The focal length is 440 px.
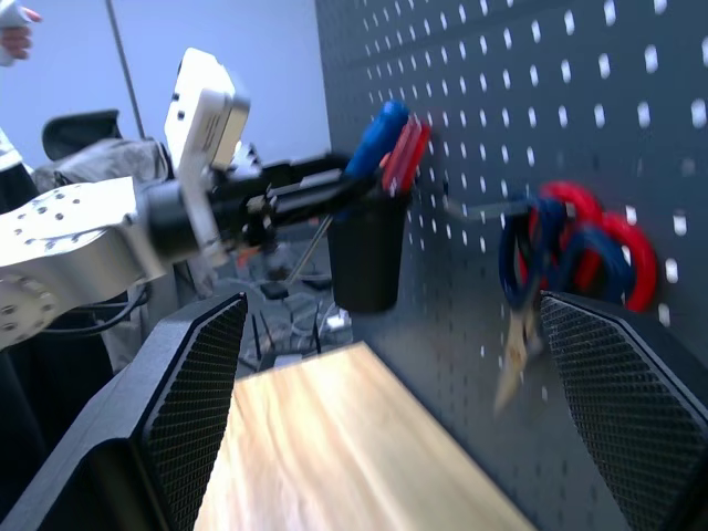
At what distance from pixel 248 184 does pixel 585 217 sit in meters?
0.18

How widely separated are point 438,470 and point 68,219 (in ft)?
1.24

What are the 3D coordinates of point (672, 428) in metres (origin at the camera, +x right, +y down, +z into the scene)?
(0.048, 0.024, 0.064)

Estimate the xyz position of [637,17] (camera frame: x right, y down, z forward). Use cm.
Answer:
(12.2, -10.5, 18.2)

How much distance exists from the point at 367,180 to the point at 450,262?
12.4 cm

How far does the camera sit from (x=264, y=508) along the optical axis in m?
0.40

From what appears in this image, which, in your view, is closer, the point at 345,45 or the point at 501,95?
the point at 501,95

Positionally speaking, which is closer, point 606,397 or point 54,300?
point 606,397

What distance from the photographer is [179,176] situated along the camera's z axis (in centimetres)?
22.3

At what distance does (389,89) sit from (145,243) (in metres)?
0.27

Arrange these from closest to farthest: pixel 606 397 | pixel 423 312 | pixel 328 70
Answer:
pixel 606 397 → pixel 423 312 → pixel 328 70

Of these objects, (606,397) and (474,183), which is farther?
(474,183)

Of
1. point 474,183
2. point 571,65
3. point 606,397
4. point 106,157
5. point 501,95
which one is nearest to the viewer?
point 606,397

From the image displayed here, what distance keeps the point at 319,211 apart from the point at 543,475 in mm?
259

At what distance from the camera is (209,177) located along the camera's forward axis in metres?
0.23

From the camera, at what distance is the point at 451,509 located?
38.0cm

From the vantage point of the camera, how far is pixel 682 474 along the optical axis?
6.2 cm

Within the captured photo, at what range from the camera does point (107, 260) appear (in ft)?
0.76

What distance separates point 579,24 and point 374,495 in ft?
1.29

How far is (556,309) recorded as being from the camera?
0.10 metres

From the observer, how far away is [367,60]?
0.44 meters

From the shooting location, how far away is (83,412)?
0.205ft

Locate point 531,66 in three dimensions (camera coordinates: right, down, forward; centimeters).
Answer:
(10.2, -11.1, 24.1)
